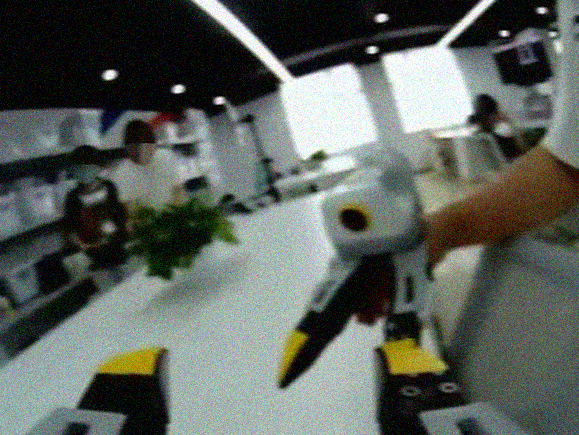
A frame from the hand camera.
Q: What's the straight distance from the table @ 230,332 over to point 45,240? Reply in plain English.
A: About 2.5 metres, straight-line.
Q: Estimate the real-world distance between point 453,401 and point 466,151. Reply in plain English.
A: I get 4.3 metres.
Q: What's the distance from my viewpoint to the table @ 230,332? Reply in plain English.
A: I'd estimate 0.6 metres.
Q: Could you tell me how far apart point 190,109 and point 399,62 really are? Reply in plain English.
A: The distance is about 4.0 metres.
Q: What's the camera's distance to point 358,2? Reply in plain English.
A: The depth is 3.1 metres.
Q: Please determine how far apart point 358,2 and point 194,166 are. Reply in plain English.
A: Approximately 3.5 metres.
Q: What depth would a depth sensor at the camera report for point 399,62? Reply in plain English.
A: Somewhere near 4.5 metres.
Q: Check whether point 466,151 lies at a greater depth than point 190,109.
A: No
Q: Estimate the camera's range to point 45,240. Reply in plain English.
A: Roughly 1.9 metres.
